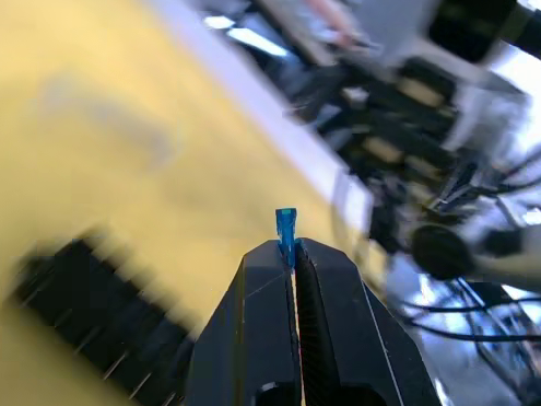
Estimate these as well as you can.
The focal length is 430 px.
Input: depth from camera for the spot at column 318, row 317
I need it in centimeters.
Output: Maybe 6.9 cm.
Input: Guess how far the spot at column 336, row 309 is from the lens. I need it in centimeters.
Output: I'd say 6.9 cm.
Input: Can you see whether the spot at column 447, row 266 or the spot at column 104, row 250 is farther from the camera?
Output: I think the spot at column 447, row 266.
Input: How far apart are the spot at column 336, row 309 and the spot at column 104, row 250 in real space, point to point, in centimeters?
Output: Roughly 15.8 cm in a straight line.
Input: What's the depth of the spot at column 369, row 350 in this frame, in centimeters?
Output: Somewhere near 6.3 cm.
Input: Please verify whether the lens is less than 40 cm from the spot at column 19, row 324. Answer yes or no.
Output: Yes.
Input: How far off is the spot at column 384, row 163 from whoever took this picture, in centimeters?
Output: I'd say 27.1 cm.
